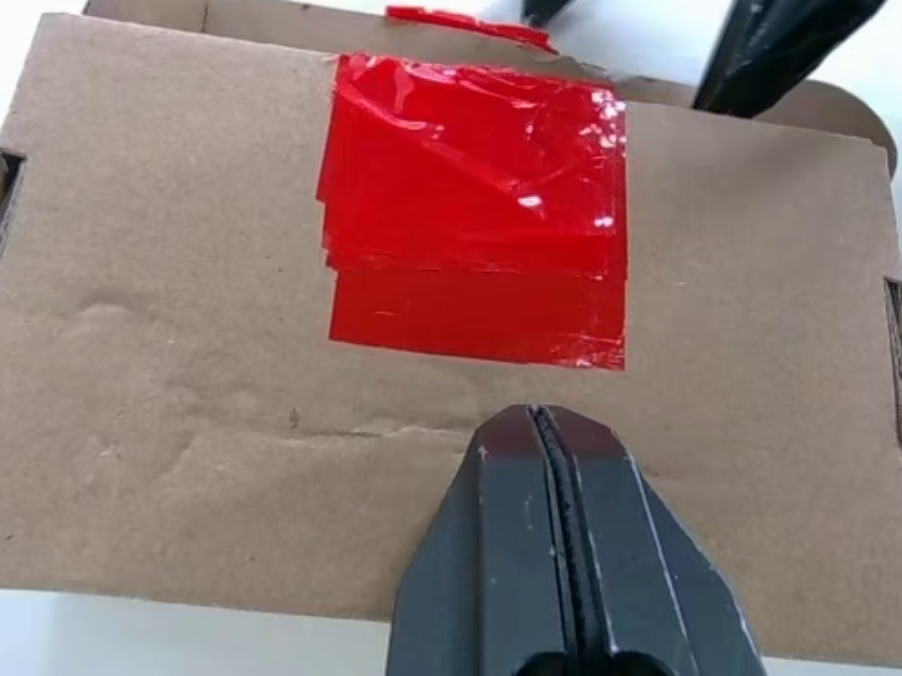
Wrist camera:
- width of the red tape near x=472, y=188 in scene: 0.048 m
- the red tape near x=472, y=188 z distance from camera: 0.113 m
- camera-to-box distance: 0.096 m
